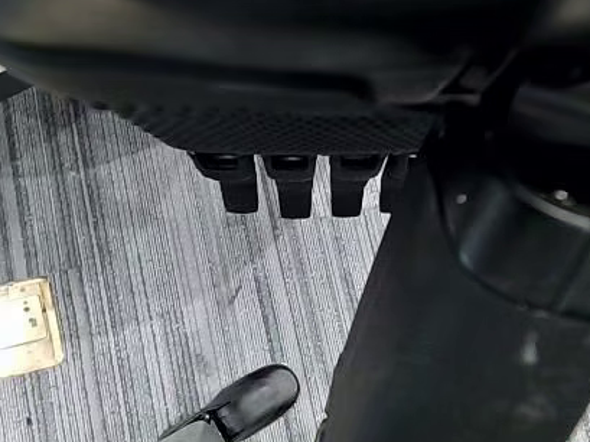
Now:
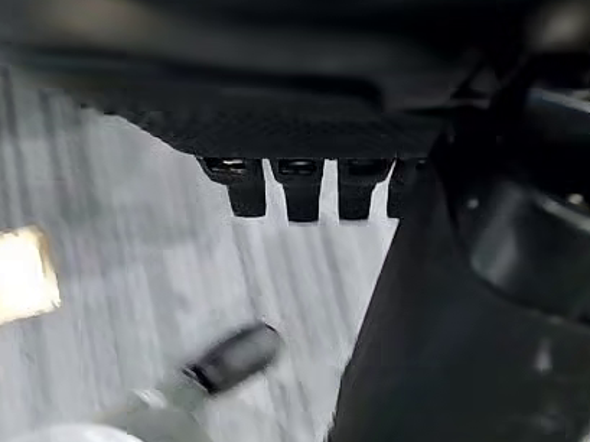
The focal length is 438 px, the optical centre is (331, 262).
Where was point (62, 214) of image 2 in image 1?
[70, 263]
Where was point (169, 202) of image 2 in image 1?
[187, 255]
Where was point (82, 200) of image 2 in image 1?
[93, 248]
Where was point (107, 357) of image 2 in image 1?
[116, 422]
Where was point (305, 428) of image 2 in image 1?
out of view
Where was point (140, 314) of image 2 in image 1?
[154, 375]
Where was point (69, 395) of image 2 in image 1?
out of view
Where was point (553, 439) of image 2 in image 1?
on the gripper
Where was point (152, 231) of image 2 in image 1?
[168, 286]
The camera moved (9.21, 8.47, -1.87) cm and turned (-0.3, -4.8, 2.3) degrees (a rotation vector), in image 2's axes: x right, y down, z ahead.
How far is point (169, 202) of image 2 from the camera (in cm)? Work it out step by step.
Same point in image 1: (187, 255)
Lens distortion: small
With the camera's turn undone = (187, 255) rotated by (0.3, 4.8, -2.3) degrees = (226, 258)
Parallax in x = 226 - 169 = 57 px
Pixels from centre = 226 - 331 = -105 px
Depth = (focal length × move right - pixels from centre × move ahead) / parallax = (438 × 9.21 - (-105) × (-1.87)) / 57 = (4033.98 - 196.35) / 57 = 3837.63 / 57 = 67.3 cm
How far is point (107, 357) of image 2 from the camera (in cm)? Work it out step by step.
Same point in image 1: (116, 422)
Lens distortion: small
With the camera's turn undone = (116, 422) rotated by (0.3, 4.8, -2.3) degrees = (166, 421)
Parallax in y = 421 - 357 = 64 px
Pixels from centre = 421 - 262 = 159 px
Depth = (focal length × move down - pixels from centre × move ahead) / parallax = (438 × 8.47 - 159 × (-1.87)) / 64 = (3709.86 - (-297.33)) / 64 = 4007.19 / 64 = 62.6 cm
